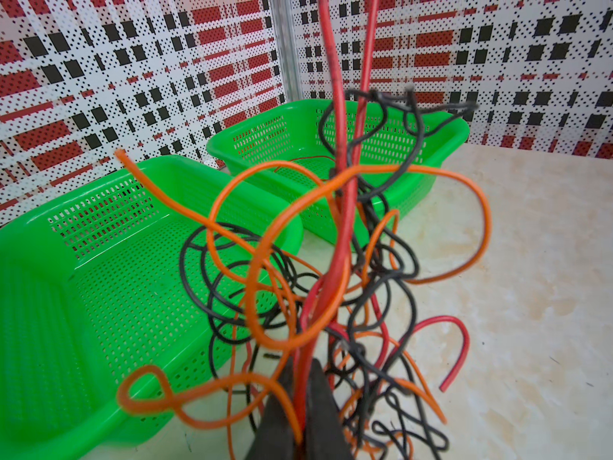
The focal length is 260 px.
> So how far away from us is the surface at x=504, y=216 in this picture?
approx. 0.357 metres
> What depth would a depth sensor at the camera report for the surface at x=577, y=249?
approx. 0.303 metres
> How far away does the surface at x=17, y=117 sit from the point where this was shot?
approx. 0.368 metres
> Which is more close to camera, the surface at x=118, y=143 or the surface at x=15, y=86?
the surface at x=15, y=86
